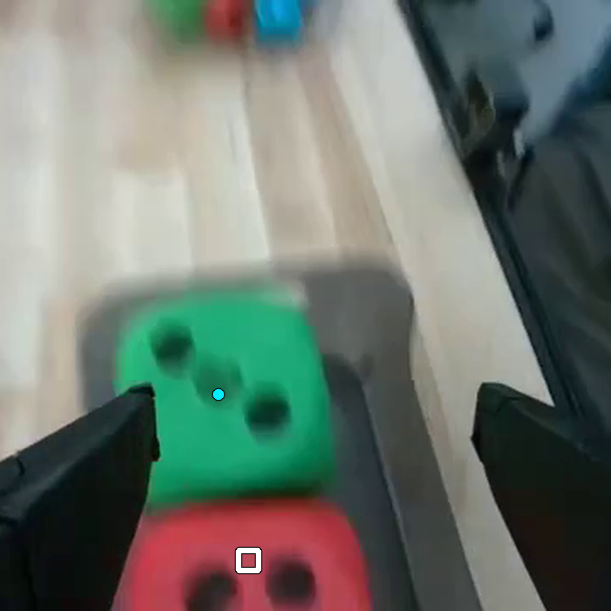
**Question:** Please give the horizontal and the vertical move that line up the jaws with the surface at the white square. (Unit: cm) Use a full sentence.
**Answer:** In the plane perpendicular to the gripper's axis, the tool must move to align with the surface at the white square by 1.7 cm left and 8.2 cm down.

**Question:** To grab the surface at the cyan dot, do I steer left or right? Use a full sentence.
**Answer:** In the photo, the surface at the cyan dot is found to the left of the gripper.

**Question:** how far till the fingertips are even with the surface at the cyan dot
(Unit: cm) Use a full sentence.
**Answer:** Depth-wise, along the approach, the surface at the cyan dot lies in front of the fingers by 8.0 cm.

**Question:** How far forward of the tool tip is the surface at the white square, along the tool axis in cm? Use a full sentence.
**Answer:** Along where the gripper points, the separation between its tips and the surface at the white square is 4.3 cm.

